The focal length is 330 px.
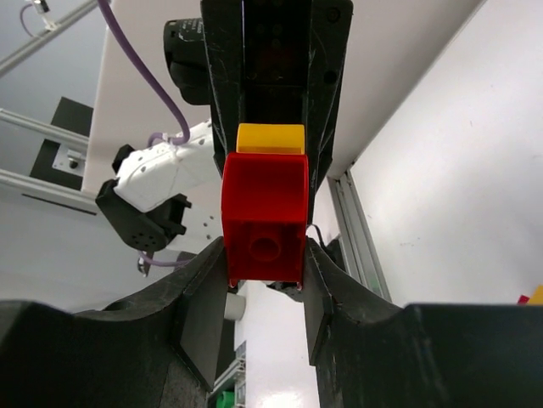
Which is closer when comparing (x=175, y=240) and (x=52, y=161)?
(x=175, y=240)

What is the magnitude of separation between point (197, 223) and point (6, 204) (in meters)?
2.911

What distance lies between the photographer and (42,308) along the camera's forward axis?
0.119ft

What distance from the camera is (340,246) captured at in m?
0.682

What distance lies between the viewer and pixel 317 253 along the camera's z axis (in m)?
0.118

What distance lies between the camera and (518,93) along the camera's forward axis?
1.395ft

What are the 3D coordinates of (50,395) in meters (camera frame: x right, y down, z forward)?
(-0.026, 0.022, 0.038)

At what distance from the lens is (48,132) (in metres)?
0.913

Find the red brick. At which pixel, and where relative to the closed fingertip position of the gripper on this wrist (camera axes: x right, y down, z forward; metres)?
[264, 217], offset (0.001, -0.013, -0.029)

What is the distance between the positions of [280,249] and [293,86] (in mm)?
118

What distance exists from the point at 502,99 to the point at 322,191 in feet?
1.457

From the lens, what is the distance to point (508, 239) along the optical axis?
1.246ft

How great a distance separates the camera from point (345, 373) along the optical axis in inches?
2.48

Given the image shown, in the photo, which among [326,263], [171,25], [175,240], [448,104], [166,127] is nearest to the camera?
[326,263]

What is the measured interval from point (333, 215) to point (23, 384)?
725mm

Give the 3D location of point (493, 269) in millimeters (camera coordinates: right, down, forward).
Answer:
(250, 80, 385)

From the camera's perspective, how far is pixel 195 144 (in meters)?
0.355
